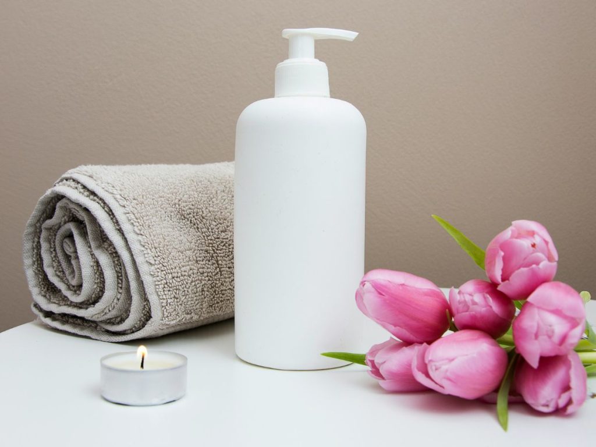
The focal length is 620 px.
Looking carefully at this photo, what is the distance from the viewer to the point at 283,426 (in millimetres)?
347

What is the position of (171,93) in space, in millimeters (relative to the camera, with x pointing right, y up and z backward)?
(-177, 181, -866)

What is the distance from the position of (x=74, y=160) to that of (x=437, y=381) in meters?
0.70

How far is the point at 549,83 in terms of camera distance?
81 cm

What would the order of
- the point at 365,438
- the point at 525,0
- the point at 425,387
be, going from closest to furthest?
the point at 365,438 → the point at 425,387 → the point at 525,0

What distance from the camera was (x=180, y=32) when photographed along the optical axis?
857 mm

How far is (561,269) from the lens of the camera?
830 mm

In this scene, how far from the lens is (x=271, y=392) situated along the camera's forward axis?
0.40m

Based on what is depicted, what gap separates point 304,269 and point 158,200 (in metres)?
0.16

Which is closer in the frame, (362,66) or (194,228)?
(194,228)

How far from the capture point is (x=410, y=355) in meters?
0.38

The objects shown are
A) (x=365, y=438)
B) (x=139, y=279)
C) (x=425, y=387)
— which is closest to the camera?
(x=365, y=438)

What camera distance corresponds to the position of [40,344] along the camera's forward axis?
0.51 meters

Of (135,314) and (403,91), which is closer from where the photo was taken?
(135,314)

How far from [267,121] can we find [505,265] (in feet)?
0.63

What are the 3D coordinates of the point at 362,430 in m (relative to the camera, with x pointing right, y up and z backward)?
(0.04, -0.11, -0.34)

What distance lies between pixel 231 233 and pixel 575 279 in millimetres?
506

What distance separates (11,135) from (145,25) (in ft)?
0.84

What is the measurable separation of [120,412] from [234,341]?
0.60 ft

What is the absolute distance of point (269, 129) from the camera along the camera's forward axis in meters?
0.44

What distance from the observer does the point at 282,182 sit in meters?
0.44

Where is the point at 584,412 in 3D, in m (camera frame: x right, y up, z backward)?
(0.17, -0.11, -0.37)

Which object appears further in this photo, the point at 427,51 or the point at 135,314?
the point at 427,51
